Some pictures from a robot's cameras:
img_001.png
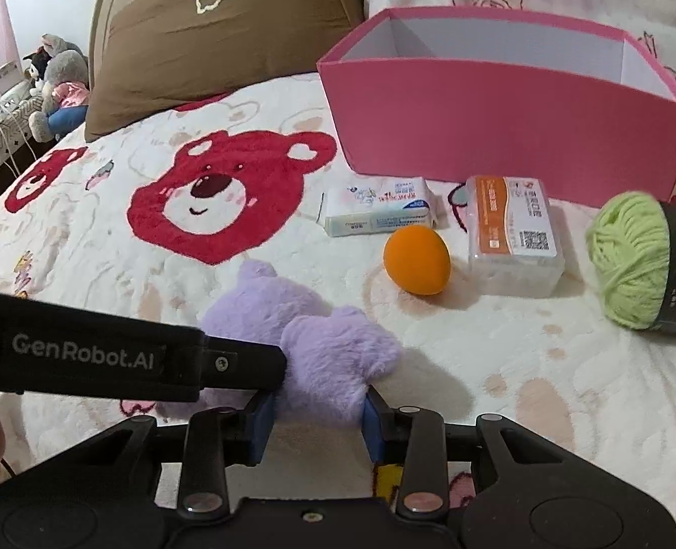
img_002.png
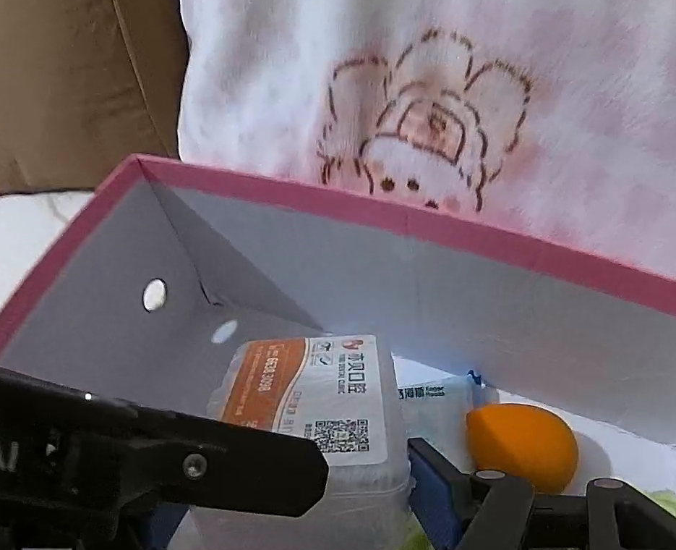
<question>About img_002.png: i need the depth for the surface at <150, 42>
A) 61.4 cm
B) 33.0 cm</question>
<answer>B</answer>
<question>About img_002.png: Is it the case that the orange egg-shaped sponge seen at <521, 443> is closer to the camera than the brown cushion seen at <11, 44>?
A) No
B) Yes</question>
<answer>B</answer>
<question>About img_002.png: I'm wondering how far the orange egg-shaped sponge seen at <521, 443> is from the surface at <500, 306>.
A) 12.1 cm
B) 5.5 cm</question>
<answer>B</answer>
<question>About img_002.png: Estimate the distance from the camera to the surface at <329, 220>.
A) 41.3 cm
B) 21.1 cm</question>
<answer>B</answer>
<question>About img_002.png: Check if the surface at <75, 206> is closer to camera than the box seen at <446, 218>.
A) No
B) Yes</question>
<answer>A</answer>
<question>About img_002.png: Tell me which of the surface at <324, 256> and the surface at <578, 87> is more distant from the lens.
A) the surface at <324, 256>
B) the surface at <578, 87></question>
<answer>A</answer>
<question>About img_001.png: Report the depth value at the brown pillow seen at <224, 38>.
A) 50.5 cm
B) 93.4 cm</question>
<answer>A</answer>
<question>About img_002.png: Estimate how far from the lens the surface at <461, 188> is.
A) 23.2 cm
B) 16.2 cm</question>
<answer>A</answer>
